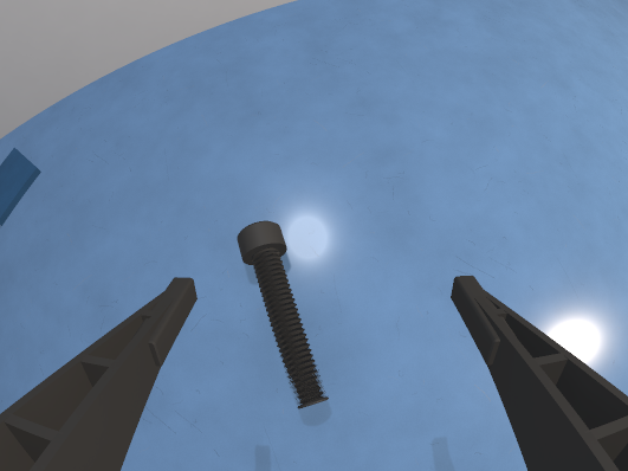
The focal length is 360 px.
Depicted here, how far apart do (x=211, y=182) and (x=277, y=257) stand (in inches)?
3.83

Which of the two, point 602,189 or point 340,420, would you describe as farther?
point 602,189

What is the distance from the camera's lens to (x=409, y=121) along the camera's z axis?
30.2 cm

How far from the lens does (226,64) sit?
0.350m

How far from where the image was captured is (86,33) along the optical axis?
1.388ft

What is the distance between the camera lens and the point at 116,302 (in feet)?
0.812

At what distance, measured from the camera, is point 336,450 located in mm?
200

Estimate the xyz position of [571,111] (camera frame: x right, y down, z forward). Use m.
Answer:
(0.274, -0.128, 0.302)

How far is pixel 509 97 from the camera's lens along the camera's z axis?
31.1 centimetres

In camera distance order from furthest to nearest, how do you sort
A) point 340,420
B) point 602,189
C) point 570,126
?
point 570,126 > point 602,189 > point 340,420

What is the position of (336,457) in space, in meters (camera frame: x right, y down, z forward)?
(0.014, 0.139, 0.198)

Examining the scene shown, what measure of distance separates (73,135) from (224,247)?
238mm

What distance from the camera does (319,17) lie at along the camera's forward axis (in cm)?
37.9

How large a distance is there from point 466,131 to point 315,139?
0.135 metres

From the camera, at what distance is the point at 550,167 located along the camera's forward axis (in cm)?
27.5

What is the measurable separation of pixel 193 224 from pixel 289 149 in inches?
3.90

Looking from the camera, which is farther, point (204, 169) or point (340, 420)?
point (204, 169)
